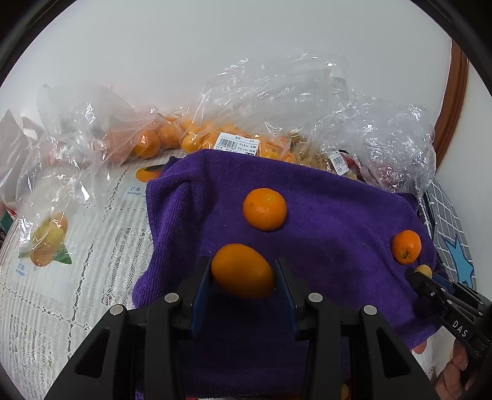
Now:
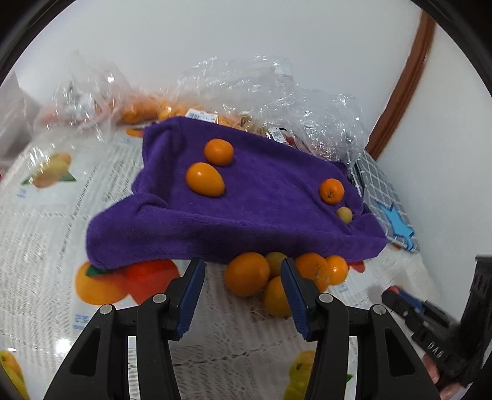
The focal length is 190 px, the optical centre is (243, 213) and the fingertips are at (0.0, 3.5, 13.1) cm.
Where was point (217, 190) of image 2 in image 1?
[262, 287]
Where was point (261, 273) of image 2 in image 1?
out of view
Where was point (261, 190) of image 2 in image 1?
[323, 266]
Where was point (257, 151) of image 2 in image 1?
[315, 191]
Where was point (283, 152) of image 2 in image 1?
[349, 190]
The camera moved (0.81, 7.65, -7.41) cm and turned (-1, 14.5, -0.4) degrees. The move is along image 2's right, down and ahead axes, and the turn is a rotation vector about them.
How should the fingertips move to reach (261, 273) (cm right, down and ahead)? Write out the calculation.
Same point in image 1: out of view, so can't triangulate
Depth ≈ 13.2 cm
Right of the camera = (x − centre x) × depth ÷ focal length = (261 − 243) × 13.2 ÷ 190 = 1.3 cm
Down from the camera = (y − centre y) × depth ÷ focal length = (273 − 213) × 13.2 ÷ 190 = 4.2 cm
From the fingertips = (right, down, depth) − fingertips = (1.3, 4.2, 13.2) − (0.0, 3.5, 13.1) = (1.3, 0.7, 0.1) cm
Between the fingers? yes
